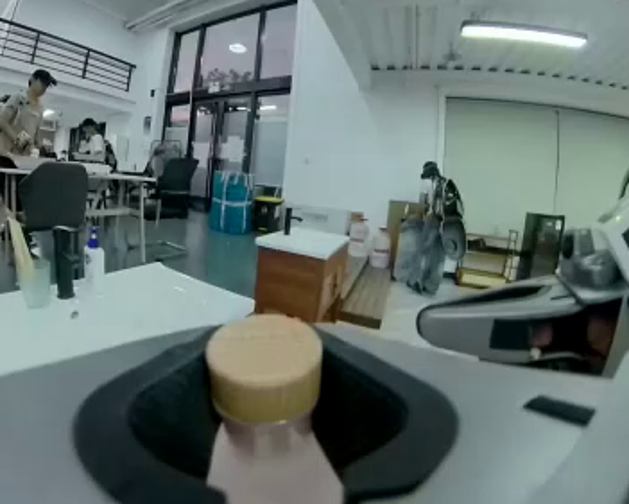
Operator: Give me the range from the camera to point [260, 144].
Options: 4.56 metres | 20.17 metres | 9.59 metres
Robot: 4.56 metres
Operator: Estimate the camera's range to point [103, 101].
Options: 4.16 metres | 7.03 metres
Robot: 4.16 metres
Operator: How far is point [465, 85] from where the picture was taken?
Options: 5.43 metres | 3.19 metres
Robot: 3.19 metres
